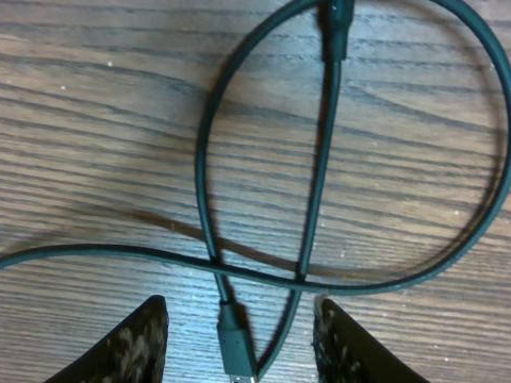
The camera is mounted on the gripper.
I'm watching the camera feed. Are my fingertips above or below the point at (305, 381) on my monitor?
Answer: above
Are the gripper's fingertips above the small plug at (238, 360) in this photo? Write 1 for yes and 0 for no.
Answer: 1
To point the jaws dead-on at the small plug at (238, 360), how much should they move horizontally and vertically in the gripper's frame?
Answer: 0.001 m left, 0.060 m down
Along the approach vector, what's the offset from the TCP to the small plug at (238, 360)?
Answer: 0.032 m
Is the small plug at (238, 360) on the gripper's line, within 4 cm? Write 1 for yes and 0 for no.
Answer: 0
